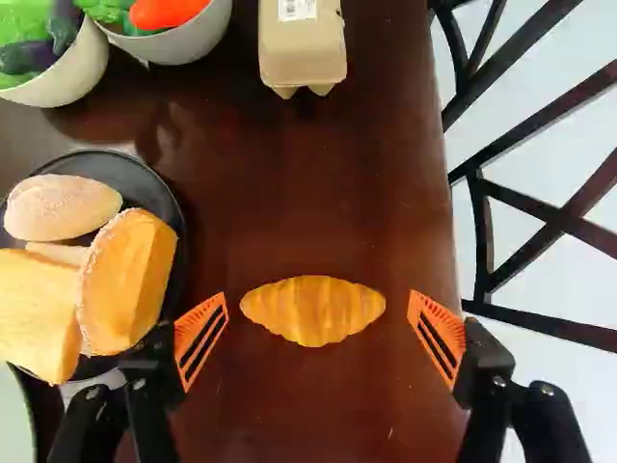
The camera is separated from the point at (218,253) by 26.7 cm.
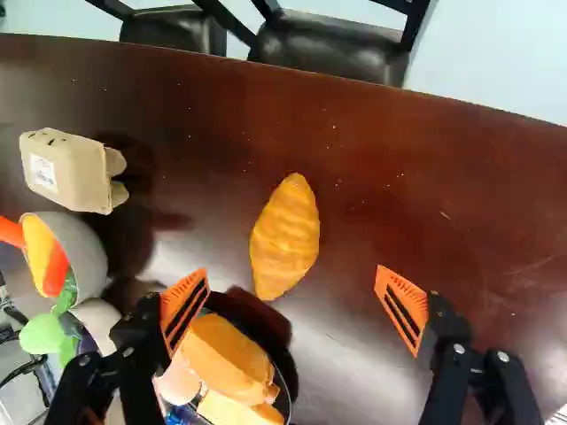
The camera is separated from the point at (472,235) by 17.7 cm.
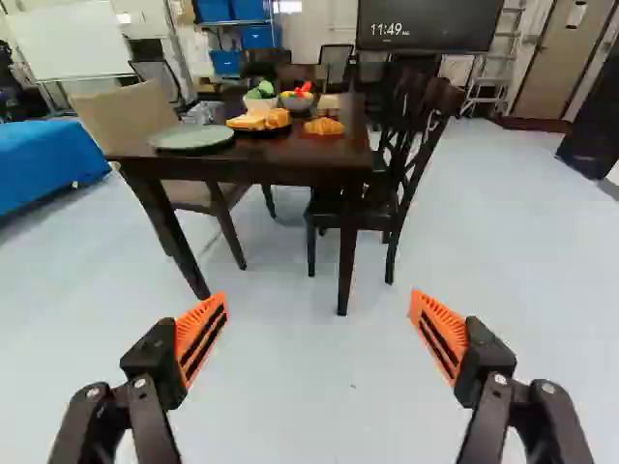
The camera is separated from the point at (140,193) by 74.8 cm.
